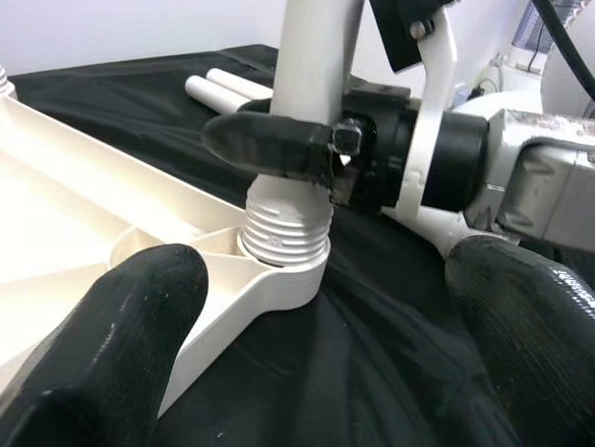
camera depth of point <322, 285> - 267 mm
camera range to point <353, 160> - 177 mm
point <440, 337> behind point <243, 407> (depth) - 48 mm
